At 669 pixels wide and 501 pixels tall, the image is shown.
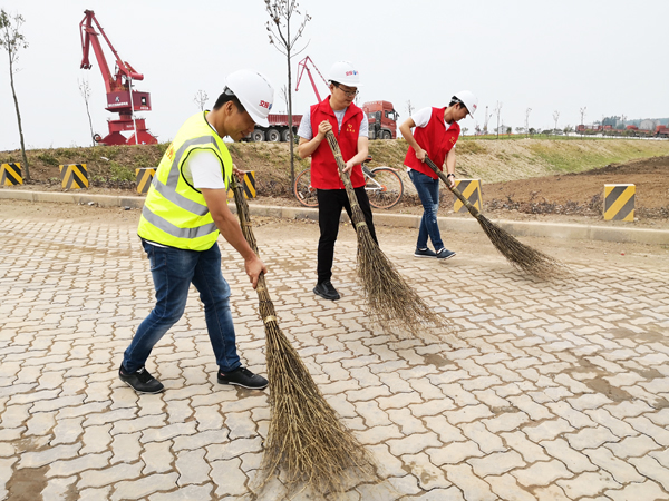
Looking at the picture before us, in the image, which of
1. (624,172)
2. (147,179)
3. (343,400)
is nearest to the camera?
(343,400)

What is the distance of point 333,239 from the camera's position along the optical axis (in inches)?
172

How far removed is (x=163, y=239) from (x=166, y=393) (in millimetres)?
937

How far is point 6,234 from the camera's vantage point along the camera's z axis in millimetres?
7625

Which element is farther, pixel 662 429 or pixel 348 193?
pixel 348 193

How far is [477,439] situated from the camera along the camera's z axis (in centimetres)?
240

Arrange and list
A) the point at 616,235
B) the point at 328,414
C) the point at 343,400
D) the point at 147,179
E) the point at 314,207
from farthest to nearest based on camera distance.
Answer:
the point at 147,179
the point at 314,207
the point at 616,235
the point at 343,400
the point at 328,414

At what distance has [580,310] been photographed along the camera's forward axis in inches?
161

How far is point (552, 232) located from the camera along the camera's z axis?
22.2ft

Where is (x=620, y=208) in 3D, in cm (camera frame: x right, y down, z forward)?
(391, -57, 696)

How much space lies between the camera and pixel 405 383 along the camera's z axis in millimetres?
2953

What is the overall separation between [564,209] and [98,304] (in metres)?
6.74

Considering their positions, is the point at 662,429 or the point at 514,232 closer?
the point at 662,429

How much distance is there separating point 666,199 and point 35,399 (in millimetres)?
9291

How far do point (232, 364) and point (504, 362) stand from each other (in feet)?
5.53

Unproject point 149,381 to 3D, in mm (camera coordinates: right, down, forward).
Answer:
(-1028, 730, 2836)

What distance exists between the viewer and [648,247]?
618 cm

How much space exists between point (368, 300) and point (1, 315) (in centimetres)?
297

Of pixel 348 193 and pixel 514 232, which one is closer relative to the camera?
pixel 348 193

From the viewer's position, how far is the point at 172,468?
86.7 inches

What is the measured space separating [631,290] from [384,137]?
74.4 ft

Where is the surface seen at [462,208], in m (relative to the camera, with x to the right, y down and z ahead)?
(2.03, -0.67, 8.10)

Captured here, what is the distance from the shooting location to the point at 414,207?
9008mm
